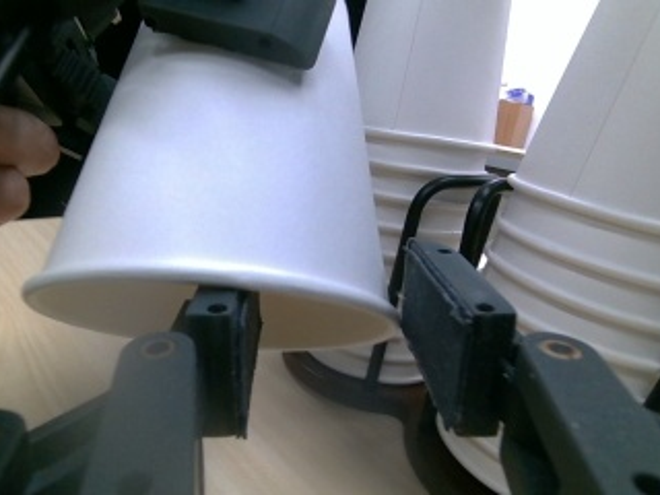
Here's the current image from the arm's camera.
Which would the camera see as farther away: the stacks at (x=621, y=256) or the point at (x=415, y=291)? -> stacks at (x=621, y=256)
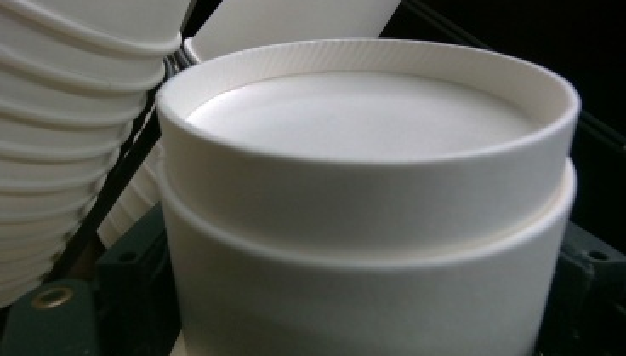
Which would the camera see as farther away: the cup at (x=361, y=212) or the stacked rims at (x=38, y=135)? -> stacked rims
